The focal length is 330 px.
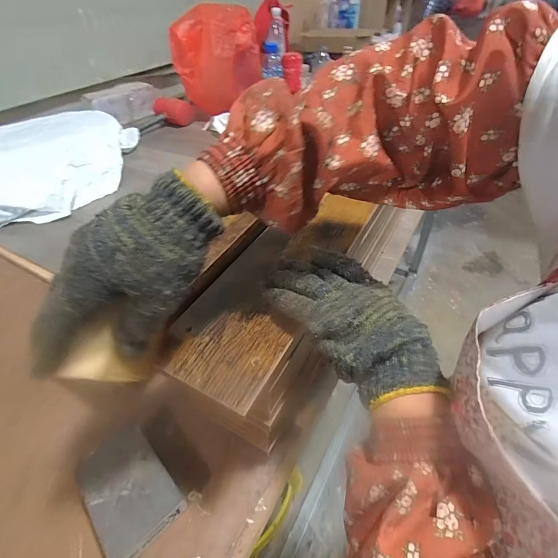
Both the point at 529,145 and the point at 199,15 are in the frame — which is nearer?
the point at 529,145

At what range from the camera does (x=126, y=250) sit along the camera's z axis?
18.8cm

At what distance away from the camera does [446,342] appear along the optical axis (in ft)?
5.31

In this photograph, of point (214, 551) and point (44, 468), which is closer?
point (214, 551)

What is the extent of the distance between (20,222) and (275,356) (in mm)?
728

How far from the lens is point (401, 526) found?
0.19 meters

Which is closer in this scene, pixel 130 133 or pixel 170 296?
pixel 170 296

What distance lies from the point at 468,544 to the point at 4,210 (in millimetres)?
894

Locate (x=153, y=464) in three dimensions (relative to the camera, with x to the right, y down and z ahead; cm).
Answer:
(-12.6, 18.4, 33.0)

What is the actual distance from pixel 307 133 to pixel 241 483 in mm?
331

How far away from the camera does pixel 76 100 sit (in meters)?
1.10

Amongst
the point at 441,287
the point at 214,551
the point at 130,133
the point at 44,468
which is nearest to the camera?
the point at 214,551

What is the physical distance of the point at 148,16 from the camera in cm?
135.8

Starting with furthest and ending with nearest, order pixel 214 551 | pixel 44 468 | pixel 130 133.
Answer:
pixel 130 133, pixel 44 468, pixel 214 551

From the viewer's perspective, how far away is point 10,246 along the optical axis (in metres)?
0.66

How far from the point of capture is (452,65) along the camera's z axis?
0.20 metres

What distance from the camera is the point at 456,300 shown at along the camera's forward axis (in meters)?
1.68

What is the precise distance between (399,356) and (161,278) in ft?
0.57

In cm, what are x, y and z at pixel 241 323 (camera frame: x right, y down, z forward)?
(-3.3, 3.8, 28.1)

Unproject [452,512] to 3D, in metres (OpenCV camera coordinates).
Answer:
(0.093, 0.126, 0.185)

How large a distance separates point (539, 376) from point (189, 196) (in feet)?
0.76

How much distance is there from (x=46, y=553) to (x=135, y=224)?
0.32 meters

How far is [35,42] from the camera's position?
106.0 centimetres
